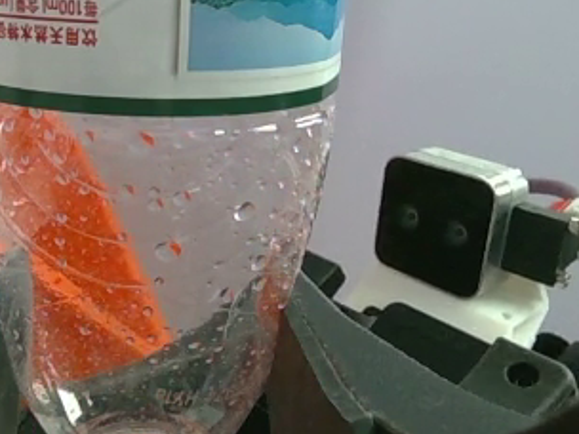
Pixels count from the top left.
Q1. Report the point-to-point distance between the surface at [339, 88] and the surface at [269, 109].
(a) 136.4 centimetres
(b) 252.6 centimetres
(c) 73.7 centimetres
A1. (c) 73.7 centimetres

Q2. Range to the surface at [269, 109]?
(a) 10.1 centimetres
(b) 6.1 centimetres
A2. (a) 10.1 centimetres

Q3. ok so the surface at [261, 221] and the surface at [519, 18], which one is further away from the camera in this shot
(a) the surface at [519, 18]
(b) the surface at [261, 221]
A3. (a) the surface at [519, 18]

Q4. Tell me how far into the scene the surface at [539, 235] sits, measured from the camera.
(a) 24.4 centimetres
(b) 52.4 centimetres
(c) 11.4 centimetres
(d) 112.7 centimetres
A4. (a) 24.4 centimetres

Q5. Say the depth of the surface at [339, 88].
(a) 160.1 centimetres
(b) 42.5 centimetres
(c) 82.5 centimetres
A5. (c) 82.5 centimetres

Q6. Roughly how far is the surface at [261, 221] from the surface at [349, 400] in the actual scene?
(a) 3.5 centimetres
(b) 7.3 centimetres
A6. (a) 3.5 centimetres

